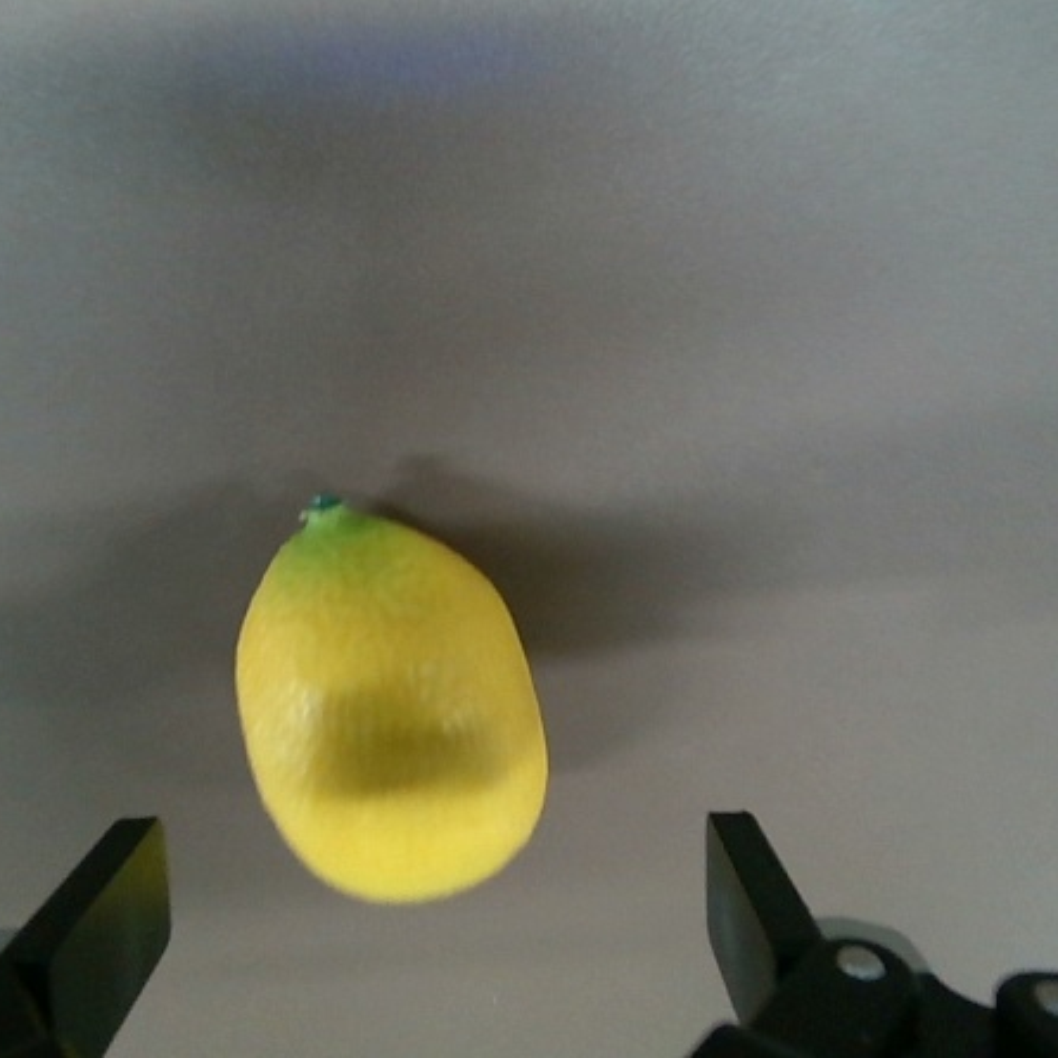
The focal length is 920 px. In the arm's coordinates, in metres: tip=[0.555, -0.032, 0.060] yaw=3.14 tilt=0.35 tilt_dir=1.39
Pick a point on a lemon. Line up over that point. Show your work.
Lemon: at (390, 715)
Going straight down, the gripper lands at: (448, 756)
Gap right in the image: about -0.011 m
Gap up in the image: about 0.008 m
Image right, in the arm's axes = (cos(yaw), sin(yaw)) = (cos(3.14), sin(3.14)) = (-1.000, 0.002)
Image up, in the arm's axes = (-sin(yaw), cos(yaw)) = (-0.002, -1.000)
Move = gap right * image right + gap up * image up = -0.011 * (-1.000, 0.002) + 0.008 * (-0.002, -1.000) = (0.011, -0.008) m
New position = tip + move = (0.555, -0.032) + (0.011, -0.008) = (0.566, -0.040) m
Distance to move = sqrt(0.011^2 + (-0.008)^2) = 0.014 m
Lined up before the move (within 0.02 m)? 0.014 < 0.02, so yes
